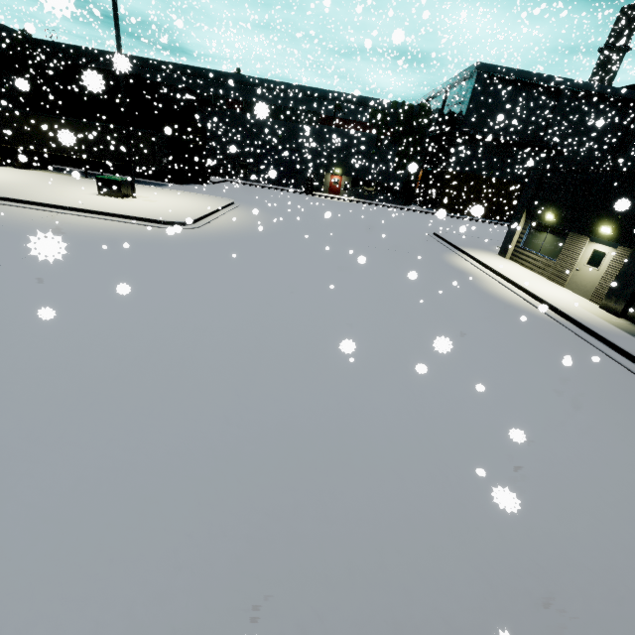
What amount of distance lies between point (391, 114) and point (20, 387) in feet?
140

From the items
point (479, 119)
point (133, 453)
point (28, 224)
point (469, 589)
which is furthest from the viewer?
point (479, 119)

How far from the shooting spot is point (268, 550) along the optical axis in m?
3.40

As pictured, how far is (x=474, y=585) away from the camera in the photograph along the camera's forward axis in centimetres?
338

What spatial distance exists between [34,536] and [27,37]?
51.7 metres

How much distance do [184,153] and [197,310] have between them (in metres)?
27.6

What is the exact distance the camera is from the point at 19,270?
28.2 ft

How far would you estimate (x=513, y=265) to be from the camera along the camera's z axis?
17.6 meters

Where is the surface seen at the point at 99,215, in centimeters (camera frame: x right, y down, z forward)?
(-1013, -473, 1477)

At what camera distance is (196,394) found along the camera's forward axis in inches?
211

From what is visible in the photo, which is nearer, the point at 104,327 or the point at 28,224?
the point at 104,327

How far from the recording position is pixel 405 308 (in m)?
10.2

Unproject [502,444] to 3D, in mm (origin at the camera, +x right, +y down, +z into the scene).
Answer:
(3121, 2134, 5355)

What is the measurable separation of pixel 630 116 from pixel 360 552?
169ft

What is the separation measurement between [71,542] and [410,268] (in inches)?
559

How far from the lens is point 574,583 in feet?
11.6

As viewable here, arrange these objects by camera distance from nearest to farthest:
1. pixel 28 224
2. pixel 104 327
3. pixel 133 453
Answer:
pixel 133 453 < pixel 104 327 < pixel 28 224

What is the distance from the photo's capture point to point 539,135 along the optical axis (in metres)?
38.1

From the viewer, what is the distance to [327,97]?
119 ft

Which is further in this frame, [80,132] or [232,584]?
[80,132]

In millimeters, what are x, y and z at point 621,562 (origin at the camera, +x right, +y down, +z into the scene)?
(3683, 2962, 3846)

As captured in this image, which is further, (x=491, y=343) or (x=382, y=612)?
(x=491, y=343)

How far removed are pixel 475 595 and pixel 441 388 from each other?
3.65 metres
